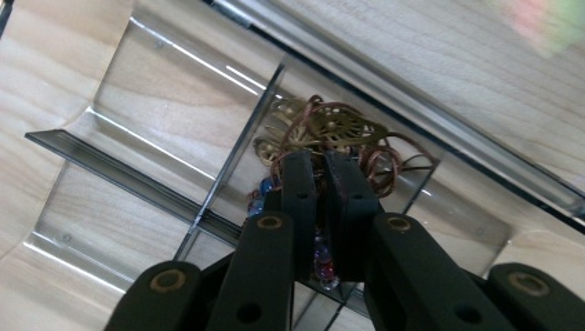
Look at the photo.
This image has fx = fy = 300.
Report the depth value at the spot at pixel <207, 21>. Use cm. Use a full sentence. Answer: The estimated depth of the spot at pixel <207, 21> from the camera is 11.3 centimeters.
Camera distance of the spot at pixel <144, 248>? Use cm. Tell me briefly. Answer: The spot at pixel <144, 248> sits 12.8 centimeters from the camera.
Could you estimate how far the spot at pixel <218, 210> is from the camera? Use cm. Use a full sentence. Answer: From the viewpoint of this photo, the spot at pixel <218, 210> is 12.6 centimeters away.
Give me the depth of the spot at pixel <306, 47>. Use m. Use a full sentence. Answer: Measured from the camera, the spot at pixel <306, 47> is 0.115 meters away.
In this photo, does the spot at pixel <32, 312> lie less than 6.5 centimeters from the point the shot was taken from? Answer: no
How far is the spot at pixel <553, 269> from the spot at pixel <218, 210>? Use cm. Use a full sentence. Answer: A string stretched from the spot at pixel <553, 269> to the spot at pixel <218, 210> would measure 15.0 centimeters.
